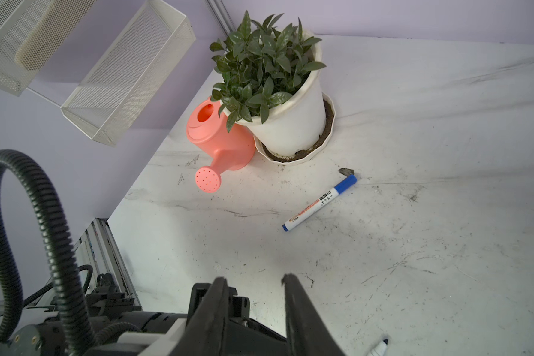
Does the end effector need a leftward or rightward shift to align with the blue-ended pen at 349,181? Right.
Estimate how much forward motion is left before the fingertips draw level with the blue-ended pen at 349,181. 21.3cm.
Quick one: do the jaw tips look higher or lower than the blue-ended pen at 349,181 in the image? Lower.
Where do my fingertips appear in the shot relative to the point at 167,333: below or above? Above.
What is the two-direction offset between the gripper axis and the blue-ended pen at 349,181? 14.8cm right and 6.5cm down.
